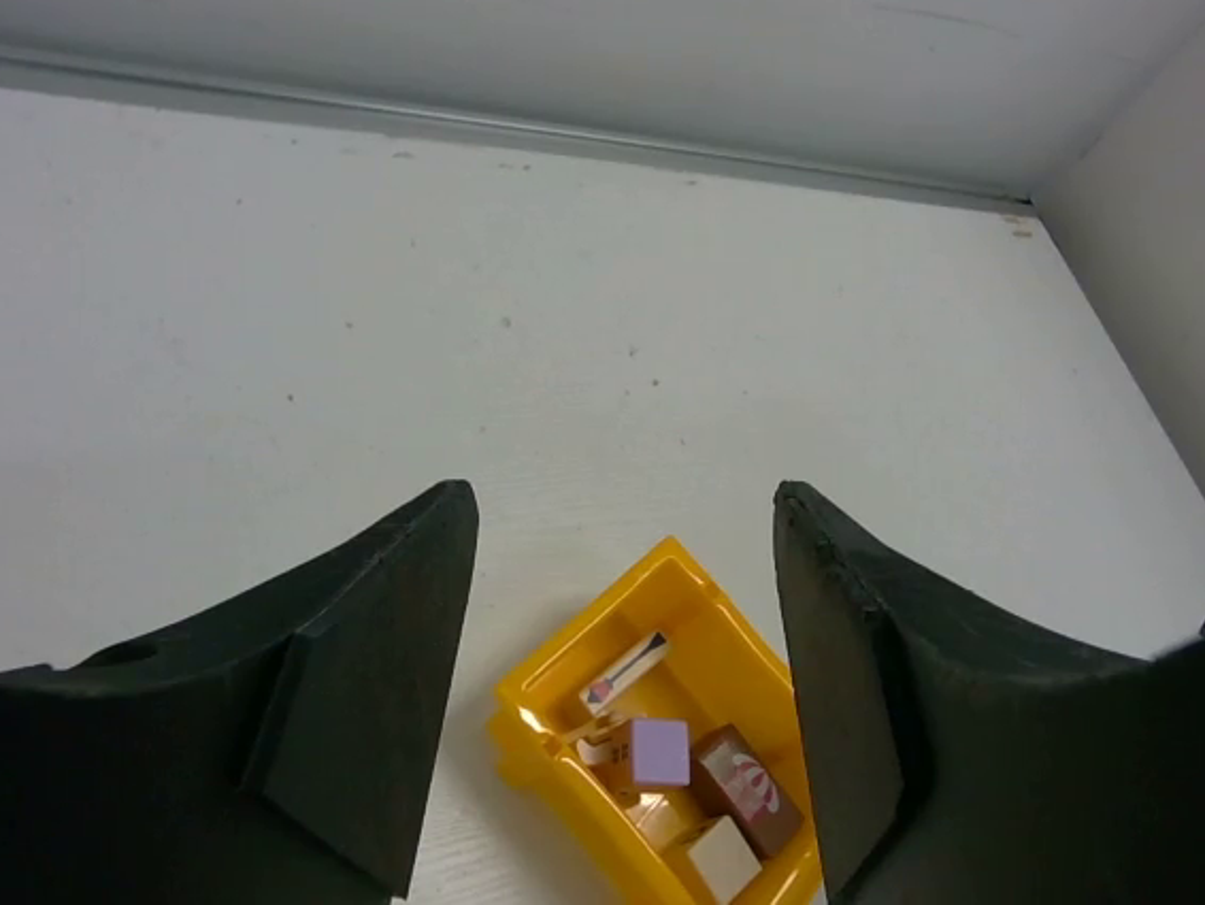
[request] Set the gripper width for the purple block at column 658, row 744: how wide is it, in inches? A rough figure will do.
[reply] roughly 1 inch
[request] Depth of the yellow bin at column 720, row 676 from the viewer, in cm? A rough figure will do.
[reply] 42 centimetres.
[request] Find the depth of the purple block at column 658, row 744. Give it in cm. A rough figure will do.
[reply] The purple block at column 658, row 744 sits about 39 centimetres away.
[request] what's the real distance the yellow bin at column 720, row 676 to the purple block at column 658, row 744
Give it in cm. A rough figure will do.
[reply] Looks like 5 centimetres.
